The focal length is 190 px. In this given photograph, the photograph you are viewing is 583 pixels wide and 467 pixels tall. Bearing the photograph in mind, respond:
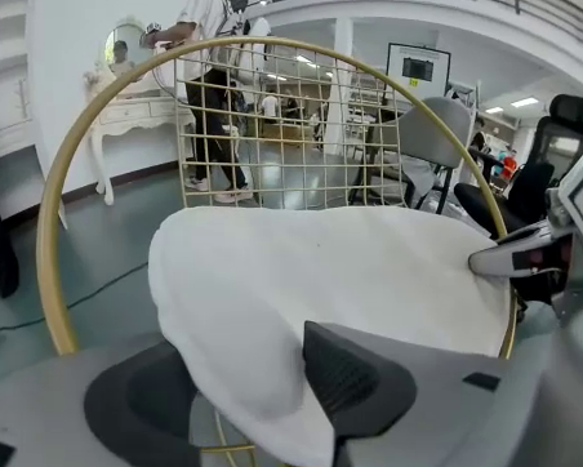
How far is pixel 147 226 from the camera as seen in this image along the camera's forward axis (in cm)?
95.0

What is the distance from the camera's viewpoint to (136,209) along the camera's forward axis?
1.066 m

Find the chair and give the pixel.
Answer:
[48,236]

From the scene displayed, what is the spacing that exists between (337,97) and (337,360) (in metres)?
3.267

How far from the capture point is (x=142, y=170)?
149.6 cm

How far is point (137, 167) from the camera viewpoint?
4.714ft

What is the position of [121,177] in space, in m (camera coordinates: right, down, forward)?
(-1.536, -0.527, 1.334)

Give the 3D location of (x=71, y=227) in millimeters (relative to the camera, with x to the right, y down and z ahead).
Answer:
(-1393, -31, 772)

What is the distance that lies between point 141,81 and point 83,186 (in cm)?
106.3

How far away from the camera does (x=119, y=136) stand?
1.172 m

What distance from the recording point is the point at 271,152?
2.881 metres

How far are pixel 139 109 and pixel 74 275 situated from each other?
122.8cm

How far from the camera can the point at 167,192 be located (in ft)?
4.318

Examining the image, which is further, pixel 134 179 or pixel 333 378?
pixel 134 179

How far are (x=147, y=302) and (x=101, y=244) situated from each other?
0.544m

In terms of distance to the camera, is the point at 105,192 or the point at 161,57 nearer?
the point at 161,57

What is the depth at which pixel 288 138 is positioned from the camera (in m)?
3.417

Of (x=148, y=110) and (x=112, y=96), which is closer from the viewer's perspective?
(x=112, y=96)
